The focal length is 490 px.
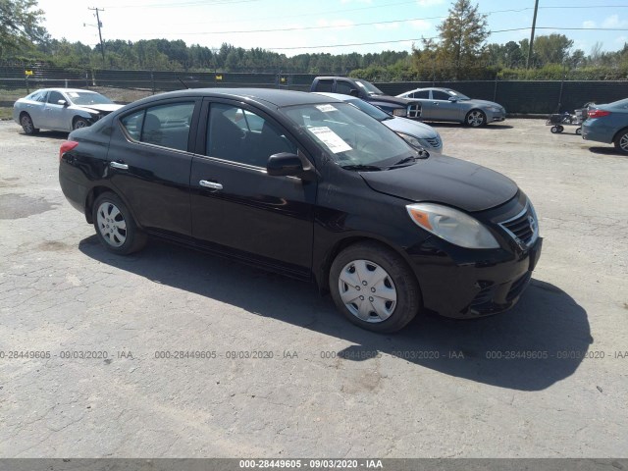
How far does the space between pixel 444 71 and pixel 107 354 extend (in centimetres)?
2890

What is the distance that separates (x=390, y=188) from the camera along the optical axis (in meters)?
3.61

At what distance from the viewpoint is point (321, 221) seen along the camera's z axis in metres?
3.76

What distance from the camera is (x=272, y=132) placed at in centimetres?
405

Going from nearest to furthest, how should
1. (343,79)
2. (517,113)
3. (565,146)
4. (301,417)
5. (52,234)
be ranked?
1. (301,417)
2. (52,234)
3. (565,146)
4. (343,79)
5. (517,113)

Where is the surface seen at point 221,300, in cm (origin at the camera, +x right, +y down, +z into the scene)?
(-81, 57, 430)

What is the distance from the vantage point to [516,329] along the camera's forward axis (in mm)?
3838

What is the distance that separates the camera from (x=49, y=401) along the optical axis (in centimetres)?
299

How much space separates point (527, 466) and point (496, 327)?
149cm

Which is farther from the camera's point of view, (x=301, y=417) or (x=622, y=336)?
(x=622, y=336)

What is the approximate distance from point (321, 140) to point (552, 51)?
82.5 m

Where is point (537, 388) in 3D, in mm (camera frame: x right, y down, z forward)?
(1428, 976, 3145)

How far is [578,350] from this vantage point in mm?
3557

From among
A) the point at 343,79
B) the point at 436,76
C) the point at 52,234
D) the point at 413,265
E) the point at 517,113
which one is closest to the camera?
the point at 413,265

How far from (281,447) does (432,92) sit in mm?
19405

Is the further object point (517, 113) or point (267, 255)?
point (517, 113)

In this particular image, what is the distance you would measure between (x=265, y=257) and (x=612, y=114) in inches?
456

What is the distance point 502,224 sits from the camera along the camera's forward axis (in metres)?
3.50

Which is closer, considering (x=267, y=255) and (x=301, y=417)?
(x=301, y=417)

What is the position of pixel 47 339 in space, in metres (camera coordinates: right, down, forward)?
(-1.99, 0.77, 3.67)

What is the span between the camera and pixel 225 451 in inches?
103

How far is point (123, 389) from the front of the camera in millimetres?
3123

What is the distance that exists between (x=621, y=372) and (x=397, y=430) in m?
1.69
